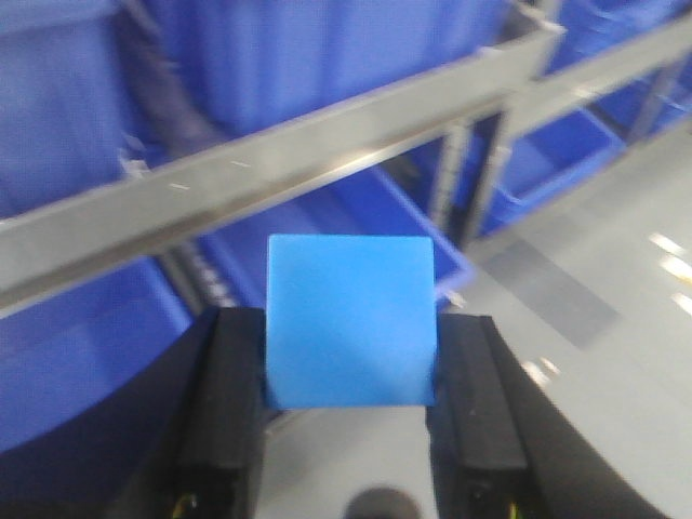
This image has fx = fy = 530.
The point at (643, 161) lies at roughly 70.2 inches from the camera.
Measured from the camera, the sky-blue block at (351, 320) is 4.6 inches away.
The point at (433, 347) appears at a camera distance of 4.5 inches.
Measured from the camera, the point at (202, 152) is 20.1 inches away.
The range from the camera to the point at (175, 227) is 20.9 inches.
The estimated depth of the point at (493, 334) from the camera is 4.8 inches.
